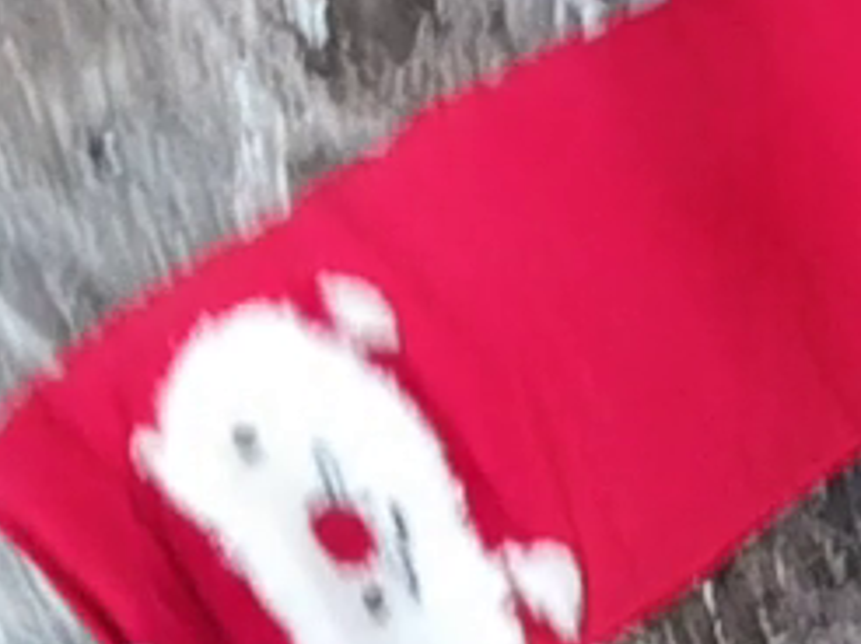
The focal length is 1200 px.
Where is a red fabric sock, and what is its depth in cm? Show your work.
Location: (446, 425)
Edges: (444, 102), (764, 523)
Apparent size = √((764 - 444)² + (523 - 102)²) = 529 px
Physical size ≈ 7.9 cm
Distance = focal length × physical size / apparent size = 1200 × 7.9 / 529 = 17.9 cm
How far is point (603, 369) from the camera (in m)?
0.171
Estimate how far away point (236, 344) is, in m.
0.170
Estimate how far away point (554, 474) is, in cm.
17.0
